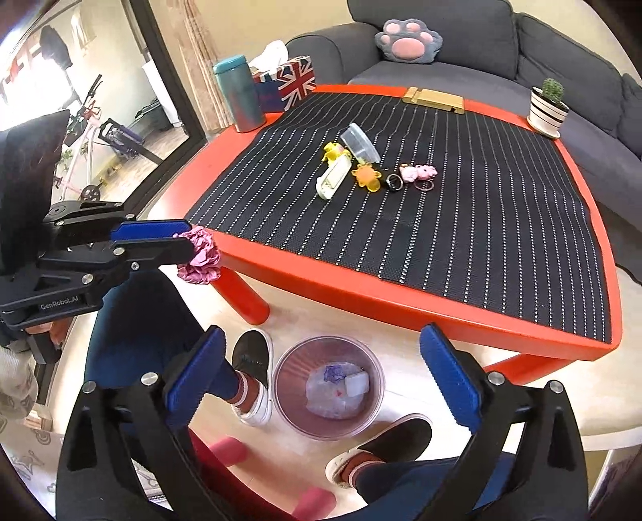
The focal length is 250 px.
From the camera's viewpoint, is point <287, 339> closer in than point <302, 204>? Yes or no? -> no
Give me the depth of the round translucent trash bin at <363, 425>. Roughly is fine. -> about 35 cm
i need the depth for the round translucent purple bin at <328, 387>
Roughly is fine. -> about 56 cm
Estimate the distance from the camera to point <212, 166>. Roughly is fine. -> about 38 cm
